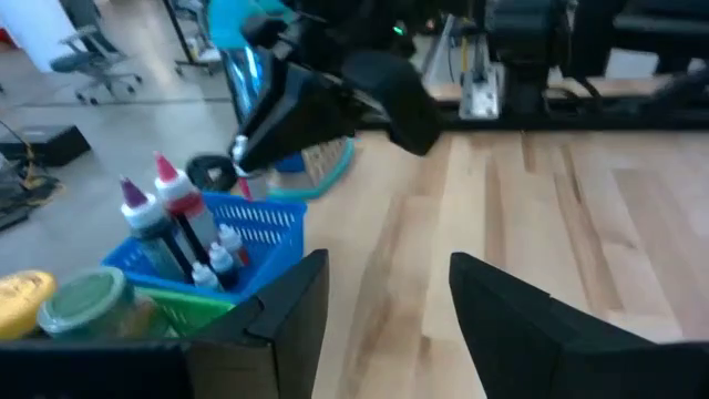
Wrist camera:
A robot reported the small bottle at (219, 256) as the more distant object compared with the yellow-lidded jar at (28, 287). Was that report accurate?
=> yes
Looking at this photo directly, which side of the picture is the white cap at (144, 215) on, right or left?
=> left
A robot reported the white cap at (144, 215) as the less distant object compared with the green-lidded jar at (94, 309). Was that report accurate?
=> no
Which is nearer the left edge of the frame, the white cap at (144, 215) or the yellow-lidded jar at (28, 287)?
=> the yellow-lidded jar
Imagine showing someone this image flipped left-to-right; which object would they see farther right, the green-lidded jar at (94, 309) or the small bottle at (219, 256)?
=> the green-lidded jar
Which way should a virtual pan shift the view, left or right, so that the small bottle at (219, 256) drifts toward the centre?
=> left
